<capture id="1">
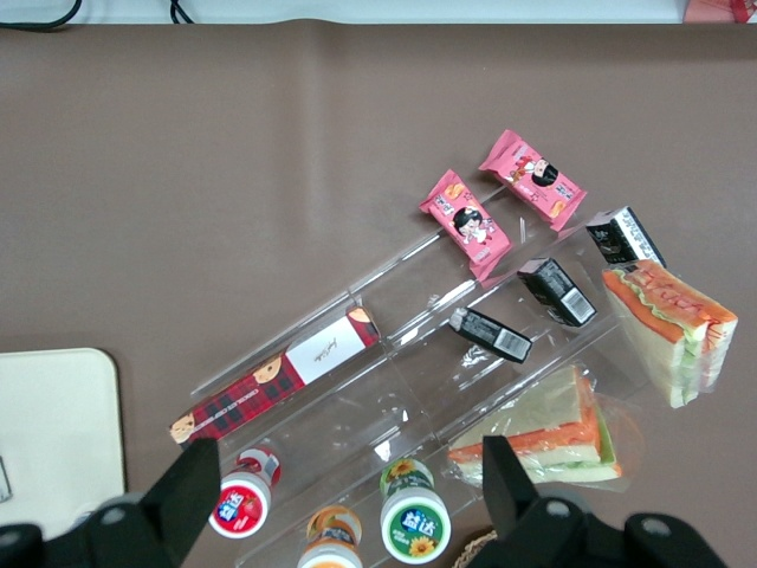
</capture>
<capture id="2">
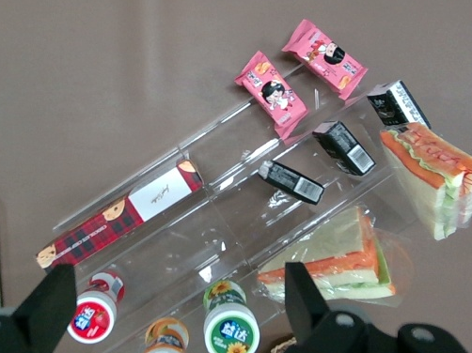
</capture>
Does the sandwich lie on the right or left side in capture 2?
right
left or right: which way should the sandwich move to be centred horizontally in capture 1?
left
